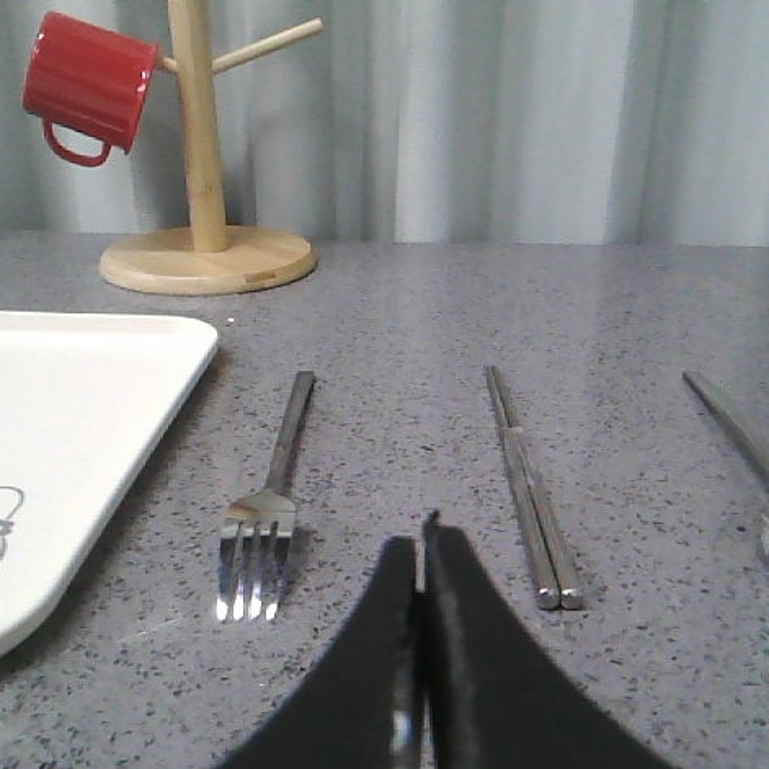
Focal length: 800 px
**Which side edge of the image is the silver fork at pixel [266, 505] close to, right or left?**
left

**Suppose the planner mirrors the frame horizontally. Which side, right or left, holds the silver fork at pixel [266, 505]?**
right

